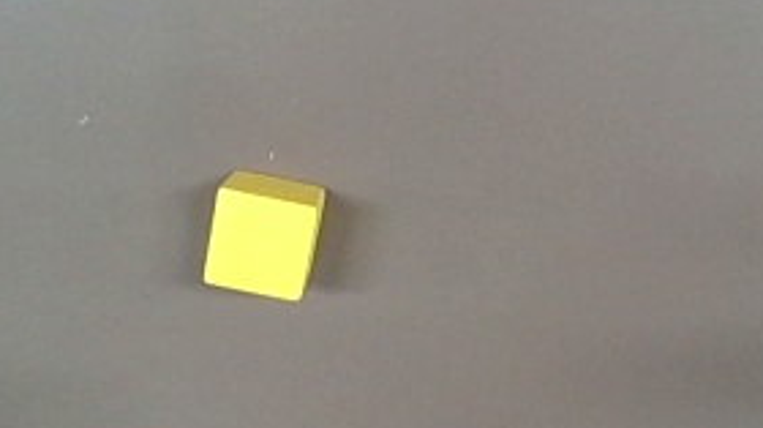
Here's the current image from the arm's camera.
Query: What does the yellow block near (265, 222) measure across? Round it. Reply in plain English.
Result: I'd say 5 cm.
